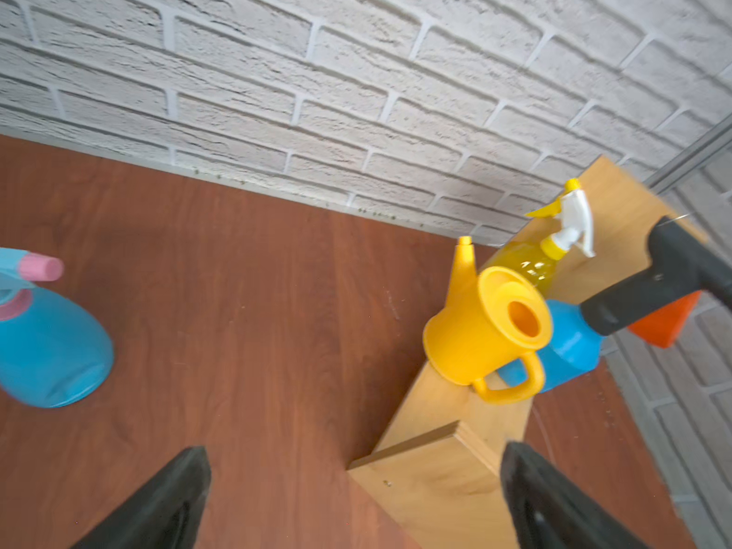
Using top-left origin pixel coordinates, which of the blue pressure sprayer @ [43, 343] or the translucent yellow spray bottle @ [531, 260] has the maximum vertical coordinate?
Answer: The blue pressure sprayer.
From the camera's spot, on which side of the blue pressure sprayer should I tell someone to look for the translucent yellow spray bottle @ [531, 260], right or left?
Answer: Right.
With two side-by-side cameras at this spot, which would have the smaller pixel offset between views: the translucent yellow spray bottle @ [531, 260] or the blue pressure sprayer?
Answer: The translucent yellow spray bottle.
Suppose a detector swapped the horizontal pixel positions of the translucent yellow spray bottle @ [531, 260] and the blue pressure sprayer, with x growing rightward. Would the x-value it gives the translucent yellow spray bottle @ [531, 260] be too large or too small?
Answer: Too small.
